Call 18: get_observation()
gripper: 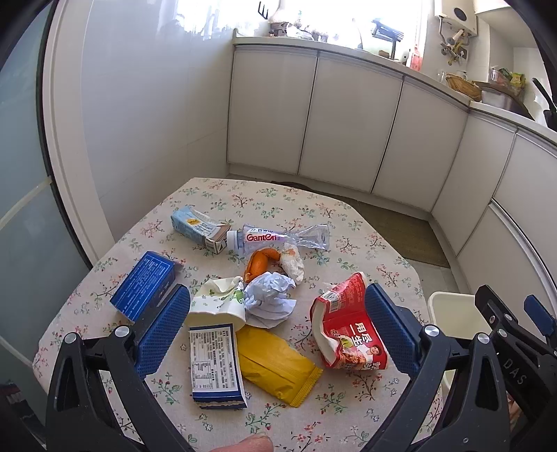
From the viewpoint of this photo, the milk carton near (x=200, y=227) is 37.0 centimeters away.
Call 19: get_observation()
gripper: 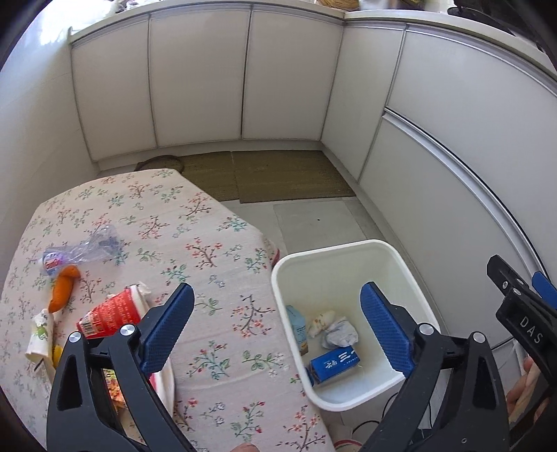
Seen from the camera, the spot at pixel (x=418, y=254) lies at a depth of 51.7 centimeters.
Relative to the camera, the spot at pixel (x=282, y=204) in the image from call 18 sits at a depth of 49.7 centimeters.
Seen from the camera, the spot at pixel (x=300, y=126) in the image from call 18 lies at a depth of 93.6 centimeters.
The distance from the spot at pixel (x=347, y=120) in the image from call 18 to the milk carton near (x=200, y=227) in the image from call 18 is 83.4 centimeters.
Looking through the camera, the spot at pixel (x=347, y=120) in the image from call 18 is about 86.5 centimeters away.
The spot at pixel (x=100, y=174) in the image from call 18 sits 37.2 centimeters from the camera.
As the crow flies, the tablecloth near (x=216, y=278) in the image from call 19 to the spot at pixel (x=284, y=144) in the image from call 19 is 90.9 centimeters.
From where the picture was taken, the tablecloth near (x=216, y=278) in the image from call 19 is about 26.7 centimeters away.
